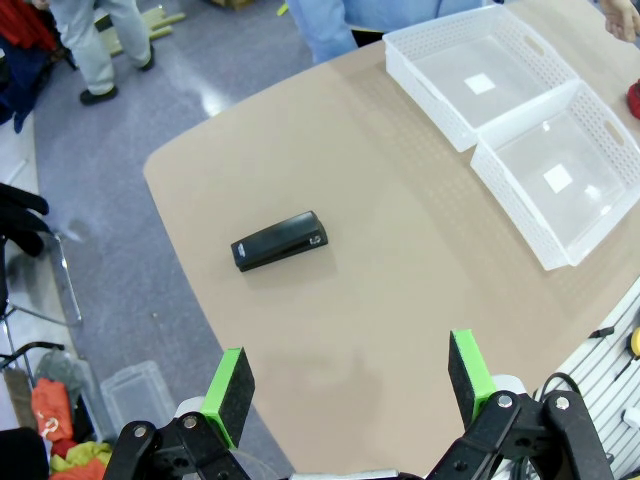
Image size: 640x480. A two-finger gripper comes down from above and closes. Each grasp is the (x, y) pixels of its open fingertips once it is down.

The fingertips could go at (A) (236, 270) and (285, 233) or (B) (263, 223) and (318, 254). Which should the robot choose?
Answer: B

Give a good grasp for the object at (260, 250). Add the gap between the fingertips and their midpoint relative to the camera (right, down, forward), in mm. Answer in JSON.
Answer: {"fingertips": [[258, 224], [307, 261]], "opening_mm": 81, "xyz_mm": [-49, -4, 453]}

